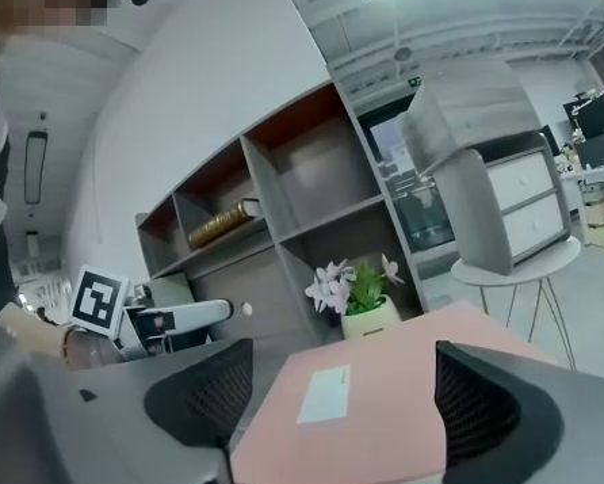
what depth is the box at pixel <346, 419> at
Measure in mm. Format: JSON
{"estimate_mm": 154}
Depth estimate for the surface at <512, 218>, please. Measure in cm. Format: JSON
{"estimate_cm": 39.9}
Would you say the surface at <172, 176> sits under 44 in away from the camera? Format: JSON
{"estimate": true}
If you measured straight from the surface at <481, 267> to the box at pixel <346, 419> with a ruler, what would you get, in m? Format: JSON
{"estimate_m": 0.709}
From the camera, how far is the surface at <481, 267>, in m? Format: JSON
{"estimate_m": 0.545}
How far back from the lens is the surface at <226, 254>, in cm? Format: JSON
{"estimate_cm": 68.6}
